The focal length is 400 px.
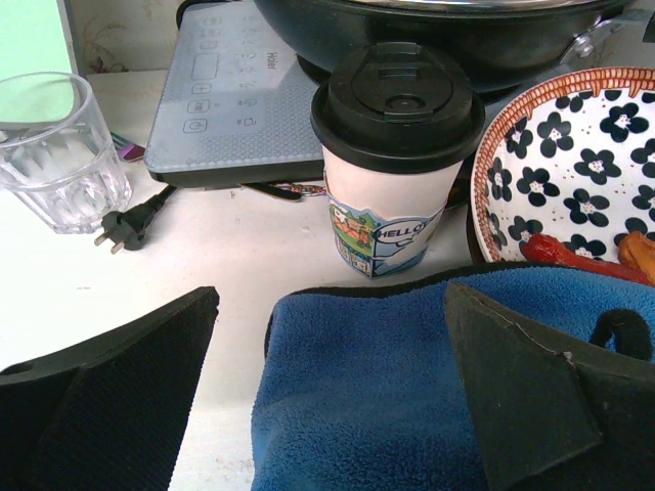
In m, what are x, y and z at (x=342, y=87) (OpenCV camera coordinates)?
(0.006, -0.076, 0.190)

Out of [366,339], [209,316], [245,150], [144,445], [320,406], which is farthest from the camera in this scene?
[245,150]

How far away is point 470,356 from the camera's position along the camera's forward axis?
123 millimetres

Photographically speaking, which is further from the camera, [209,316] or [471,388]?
[209,316]

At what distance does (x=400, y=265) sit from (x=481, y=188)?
0.222ft

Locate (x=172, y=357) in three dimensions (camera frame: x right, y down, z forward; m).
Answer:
(-0.044, 0.030, 0.111)

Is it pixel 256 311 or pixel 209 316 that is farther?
pixel 256 311

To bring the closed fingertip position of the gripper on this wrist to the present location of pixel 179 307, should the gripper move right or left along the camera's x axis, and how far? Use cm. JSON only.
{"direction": "left", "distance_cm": 3.9}

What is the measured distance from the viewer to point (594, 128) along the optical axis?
261 millimetres

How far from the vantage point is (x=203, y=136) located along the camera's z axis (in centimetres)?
28.9

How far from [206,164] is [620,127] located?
0.898ft

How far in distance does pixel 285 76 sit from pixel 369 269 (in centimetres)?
18.6

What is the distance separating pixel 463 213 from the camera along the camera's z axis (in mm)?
298

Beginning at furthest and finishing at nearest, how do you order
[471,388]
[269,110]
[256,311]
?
[269,110] → [256,311] → [471,388]

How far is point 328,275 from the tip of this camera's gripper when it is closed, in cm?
12.2

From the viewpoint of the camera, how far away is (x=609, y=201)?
9.58 inches

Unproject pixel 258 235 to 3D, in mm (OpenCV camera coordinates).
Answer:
(-52, -9, 293)

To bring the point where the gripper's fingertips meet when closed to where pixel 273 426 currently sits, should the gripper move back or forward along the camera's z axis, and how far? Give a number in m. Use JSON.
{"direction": "forward", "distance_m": 0.021}

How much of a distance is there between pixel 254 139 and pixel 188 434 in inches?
7.55

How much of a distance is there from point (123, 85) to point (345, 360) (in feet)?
1.321

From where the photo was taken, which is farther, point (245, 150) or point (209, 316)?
point (245, 150)

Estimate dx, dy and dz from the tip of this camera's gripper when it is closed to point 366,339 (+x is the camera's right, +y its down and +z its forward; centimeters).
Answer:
(2.4, 2.7, 5.2)

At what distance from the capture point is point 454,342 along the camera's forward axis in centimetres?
13.8

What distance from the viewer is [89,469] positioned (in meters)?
0.075

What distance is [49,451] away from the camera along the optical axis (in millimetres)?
64

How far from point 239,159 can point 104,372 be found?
213mm

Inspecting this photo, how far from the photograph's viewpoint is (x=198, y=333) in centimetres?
13.3
